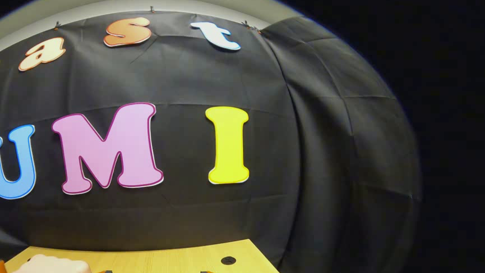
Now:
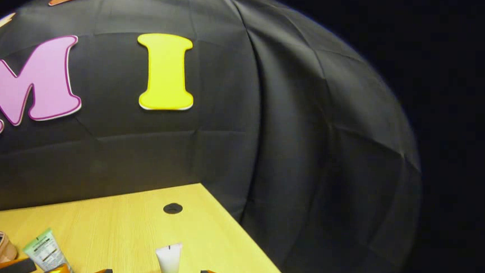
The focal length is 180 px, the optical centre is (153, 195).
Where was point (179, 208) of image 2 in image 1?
[233, 260]
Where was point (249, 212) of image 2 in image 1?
[286, 259]
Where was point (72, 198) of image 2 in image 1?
[144, 248]
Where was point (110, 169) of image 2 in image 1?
[181, 228]
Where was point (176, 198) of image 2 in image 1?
[230, 252]
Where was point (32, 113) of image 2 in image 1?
[121, 180]
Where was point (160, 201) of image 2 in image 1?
[218, 254]
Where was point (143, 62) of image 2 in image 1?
[211, 137]
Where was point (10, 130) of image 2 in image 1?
[97, 189]
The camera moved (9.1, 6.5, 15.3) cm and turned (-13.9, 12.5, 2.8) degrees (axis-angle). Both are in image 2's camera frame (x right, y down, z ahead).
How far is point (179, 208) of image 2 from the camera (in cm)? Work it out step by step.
Match in image 1: (233, 260)
Lens distortion: too large to triangulate
Estimated depth ≈ 52.2 cm
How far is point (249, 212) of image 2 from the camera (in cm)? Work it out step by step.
Match in image 1: (286, 259)
Lens distortion: too large to triangulate
Estimated depth ≈ 73.7 cm
